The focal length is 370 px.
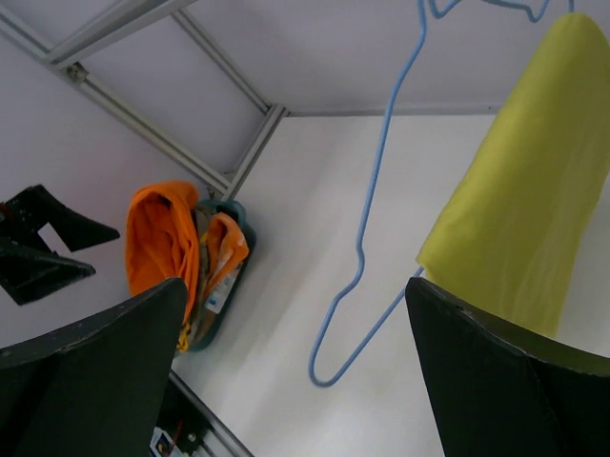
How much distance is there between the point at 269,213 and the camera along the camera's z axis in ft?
2.913

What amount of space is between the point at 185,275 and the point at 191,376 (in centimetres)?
25.6

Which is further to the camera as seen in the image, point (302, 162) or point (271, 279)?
point (302, 162)

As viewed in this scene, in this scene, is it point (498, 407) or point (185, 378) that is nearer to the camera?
point (498, 407)

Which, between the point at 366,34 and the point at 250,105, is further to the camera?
the point at 250,105

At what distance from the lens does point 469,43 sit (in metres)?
0.586

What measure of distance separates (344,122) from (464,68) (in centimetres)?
31.3

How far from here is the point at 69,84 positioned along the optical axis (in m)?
0.746

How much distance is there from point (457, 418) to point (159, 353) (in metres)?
0.092

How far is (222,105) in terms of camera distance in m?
1.010

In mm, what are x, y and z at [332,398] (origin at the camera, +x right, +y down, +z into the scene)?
(43, 260, 578)

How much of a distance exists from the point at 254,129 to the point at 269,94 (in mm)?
107

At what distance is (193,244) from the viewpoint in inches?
25.54

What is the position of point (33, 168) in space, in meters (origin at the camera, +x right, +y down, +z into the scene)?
(-0.543, -0.128, 0.740)

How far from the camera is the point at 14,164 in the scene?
718mm

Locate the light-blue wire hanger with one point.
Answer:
(361, 236)

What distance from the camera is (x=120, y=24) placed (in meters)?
0.432

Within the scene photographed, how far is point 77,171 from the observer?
0.794 meters
